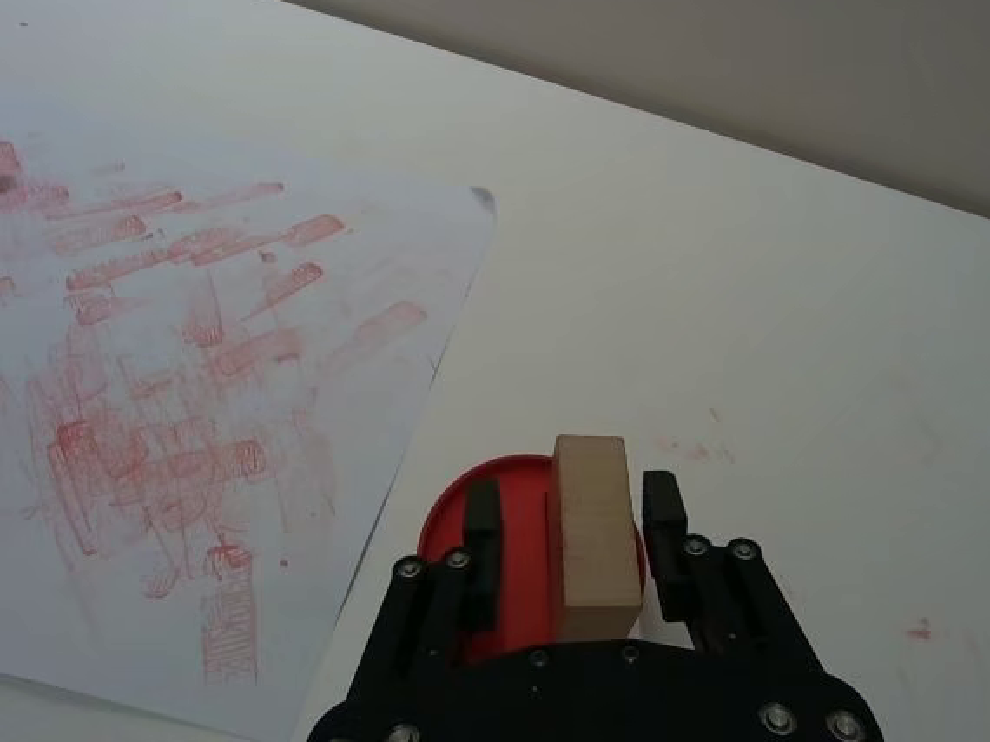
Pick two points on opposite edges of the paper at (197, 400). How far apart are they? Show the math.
Actual size ≈ 19.2 cm
Endpoints: (135, 706), (249, 149)
Apparent size = √((249 − 135)² + (706 − 149)²) = 569 px
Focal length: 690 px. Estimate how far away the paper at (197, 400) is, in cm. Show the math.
Depth = focal length × actual size / apparent size = 690 × 19.2 / 569 = 23.3 cm
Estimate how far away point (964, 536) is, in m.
0.221
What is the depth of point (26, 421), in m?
0.201
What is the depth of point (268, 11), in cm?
32.6
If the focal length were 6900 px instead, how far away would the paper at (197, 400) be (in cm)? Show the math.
Depth = focal length × actual size / apparent size = 6900 × 19.2 / 569 = 232.8 cm
